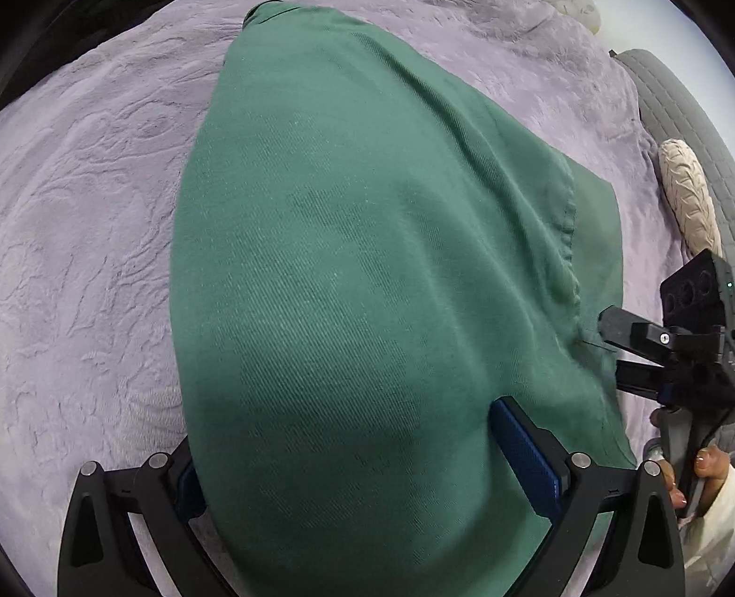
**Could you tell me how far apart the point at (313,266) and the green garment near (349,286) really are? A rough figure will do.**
10 mm

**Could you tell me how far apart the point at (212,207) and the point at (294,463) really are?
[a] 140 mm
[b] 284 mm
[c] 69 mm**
[c]

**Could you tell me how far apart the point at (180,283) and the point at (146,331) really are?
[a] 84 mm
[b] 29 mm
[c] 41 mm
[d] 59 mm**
[c]

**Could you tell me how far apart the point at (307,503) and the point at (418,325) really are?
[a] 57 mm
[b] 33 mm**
[a]

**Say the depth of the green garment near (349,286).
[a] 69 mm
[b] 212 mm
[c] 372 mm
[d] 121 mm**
[a]

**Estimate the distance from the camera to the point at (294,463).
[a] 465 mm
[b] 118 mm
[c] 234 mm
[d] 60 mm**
[d]

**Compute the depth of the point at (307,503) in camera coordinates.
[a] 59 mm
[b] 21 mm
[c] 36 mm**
[a]

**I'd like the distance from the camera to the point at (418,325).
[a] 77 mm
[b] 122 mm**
[a]

